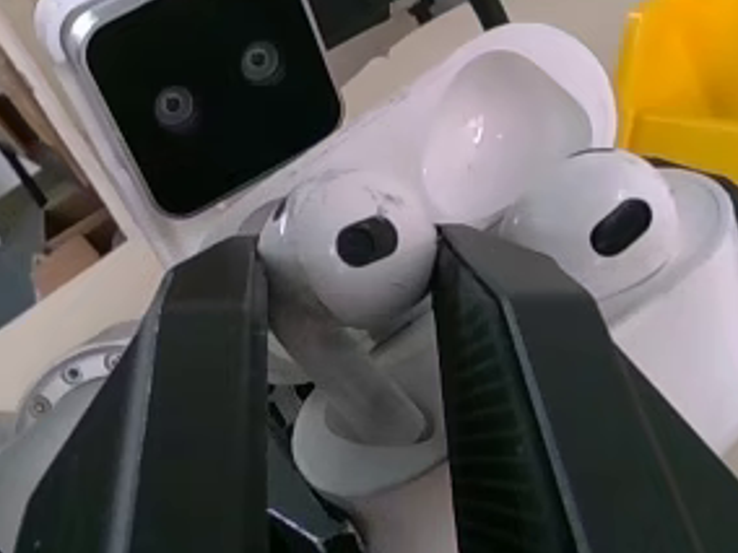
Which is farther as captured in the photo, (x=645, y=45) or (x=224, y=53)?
(x=645, y=45)

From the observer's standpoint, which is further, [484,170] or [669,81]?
[669,81]

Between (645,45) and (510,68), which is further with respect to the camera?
(645,45)

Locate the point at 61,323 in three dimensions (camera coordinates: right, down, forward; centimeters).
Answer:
(-20.9, 3.2, 68.6)

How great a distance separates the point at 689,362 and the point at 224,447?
0.196 feet

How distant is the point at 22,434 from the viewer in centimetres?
25.9

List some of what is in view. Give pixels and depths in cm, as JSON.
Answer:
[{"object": "earbud", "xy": [344, 237], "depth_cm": 9.6}]

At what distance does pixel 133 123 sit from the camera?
6.91 inches

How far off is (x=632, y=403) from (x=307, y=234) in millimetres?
37

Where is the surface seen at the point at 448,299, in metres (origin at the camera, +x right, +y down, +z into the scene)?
(0.007, 0.002, 0.093)

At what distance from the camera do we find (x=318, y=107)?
0.19m

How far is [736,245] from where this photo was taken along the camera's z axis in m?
0.11

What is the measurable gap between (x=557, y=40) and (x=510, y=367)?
57 mm

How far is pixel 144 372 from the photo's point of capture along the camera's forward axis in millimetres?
73

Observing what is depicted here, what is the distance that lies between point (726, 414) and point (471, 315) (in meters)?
0.04

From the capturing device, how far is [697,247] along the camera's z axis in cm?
11.0

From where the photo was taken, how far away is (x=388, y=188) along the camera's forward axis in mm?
97

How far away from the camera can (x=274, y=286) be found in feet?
0.32
